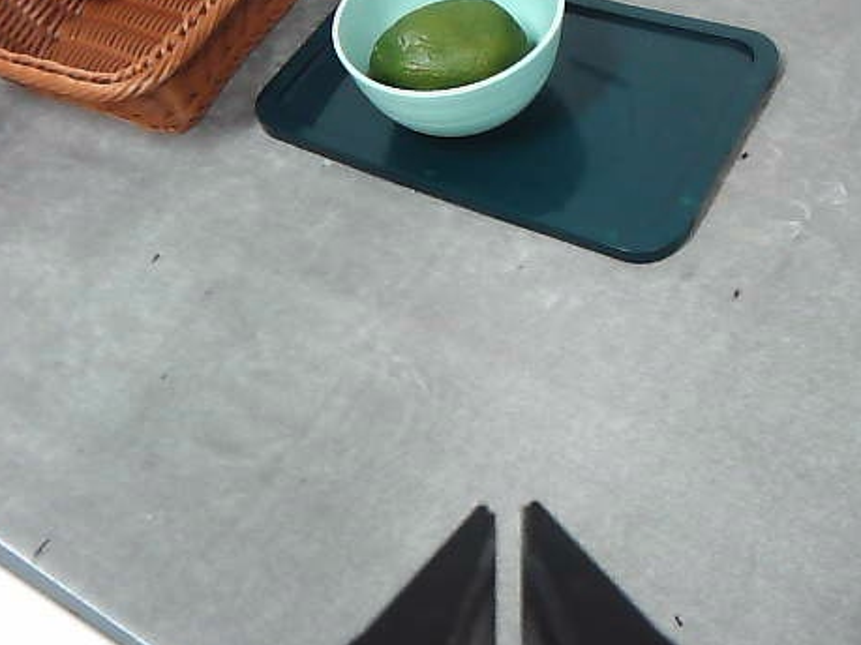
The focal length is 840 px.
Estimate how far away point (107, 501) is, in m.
0.377
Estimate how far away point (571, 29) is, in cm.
49.4
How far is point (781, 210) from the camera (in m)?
0.408
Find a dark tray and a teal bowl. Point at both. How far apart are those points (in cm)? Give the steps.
Dark tray: pixel (640, 128), depth ~ 44.4 cm
Teal bowl: pixel (468, 111), depth ~ 41.6 cm
Offset across the image ~ 8.9 cm
Depth offset = 44.4 - 41.6 = 2.8 cm
Straight-line distance = sqrt(offset across the image**2 + depth offset**2) = sqrt(8.9**2 + 2.8**2) = 9.3 cm
